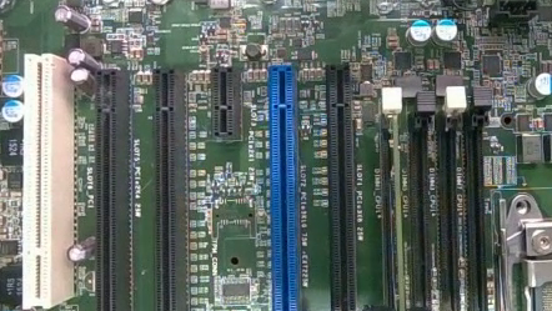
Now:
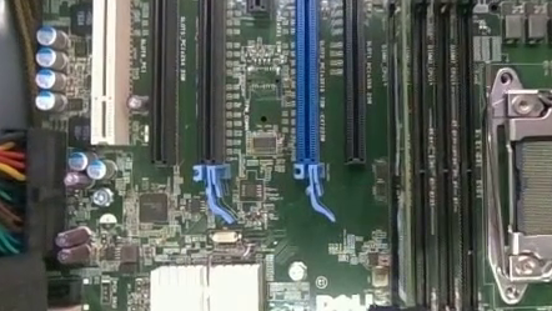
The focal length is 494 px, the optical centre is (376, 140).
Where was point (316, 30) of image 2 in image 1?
[295, 157]
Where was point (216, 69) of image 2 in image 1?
[176, 205]
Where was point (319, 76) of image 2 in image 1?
[299, 210]
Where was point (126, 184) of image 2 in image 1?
out of view
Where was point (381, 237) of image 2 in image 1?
out of view
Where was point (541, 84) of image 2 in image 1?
out of view
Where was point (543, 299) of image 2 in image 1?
out of view
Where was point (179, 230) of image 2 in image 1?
out of view
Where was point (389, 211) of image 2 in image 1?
out of view
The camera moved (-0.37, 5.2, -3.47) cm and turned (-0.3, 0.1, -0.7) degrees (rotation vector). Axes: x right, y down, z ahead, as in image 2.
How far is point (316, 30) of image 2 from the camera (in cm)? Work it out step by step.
Match in image 1: (295, 157)
Lens distortion: small
Corrected for the turn = (295, 157) rotated by (0.3, -0.1, 0.7) degrees = (294, 153)
Shift in y = 153 − 30 = 123 px
Pixels from centre = 153 − 140 = 13 px
Depth = (focal length × move down − pixels from centre × move ahead) ÷ shift = (494 × 5.2 − 13 × (-3.47)) ÷ 123 = (2568.8 − (-45.11)) ÷ 123 = 2613.91 ÷ 123 = 21.3 cm
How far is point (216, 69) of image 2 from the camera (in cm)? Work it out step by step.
Match in image 1: (176, 205)
Lens distortion: small
Corrected for the turn = (176, 205) rotated by (0.3, -0.1, 0.7) degrees = (174, 200)
Shift in y = 200 − 69 = 131 px
Pixels from centre = 200 − 140 = 60 px
Depth = (focal length × move down − pixels from centre × move ahead) ÷ shift = (494 × 5.2 − 60 × (-3.47)) ÷ 131 = (2568.8 − (-208.2)) ÷ 131 = 2777 ÷ 131 = 21.2 cm
